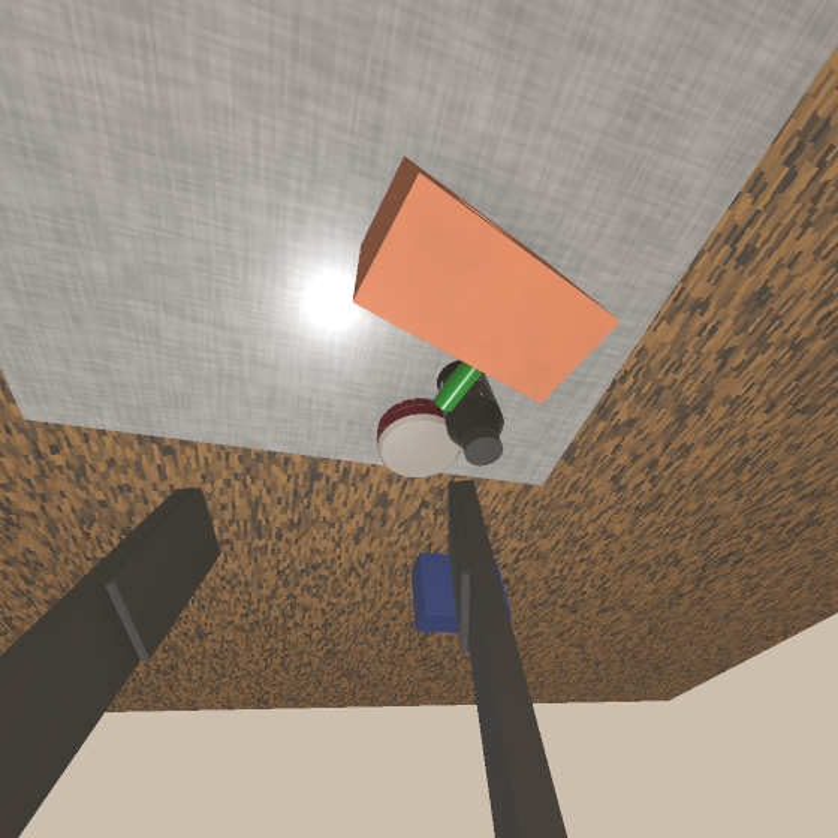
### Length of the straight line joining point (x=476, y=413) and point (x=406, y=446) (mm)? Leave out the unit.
98

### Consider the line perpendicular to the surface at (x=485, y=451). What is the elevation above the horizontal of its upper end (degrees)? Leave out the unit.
90

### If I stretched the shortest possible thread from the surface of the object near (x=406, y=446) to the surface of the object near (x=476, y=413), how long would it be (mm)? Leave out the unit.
5

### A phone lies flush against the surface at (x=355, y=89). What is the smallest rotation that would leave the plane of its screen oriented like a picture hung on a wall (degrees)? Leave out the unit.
90

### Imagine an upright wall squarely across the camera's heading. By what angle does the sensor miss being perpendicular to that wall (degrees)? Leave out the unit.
38

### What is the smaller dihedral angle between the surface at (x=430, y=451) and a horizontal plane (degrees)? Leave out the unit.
0

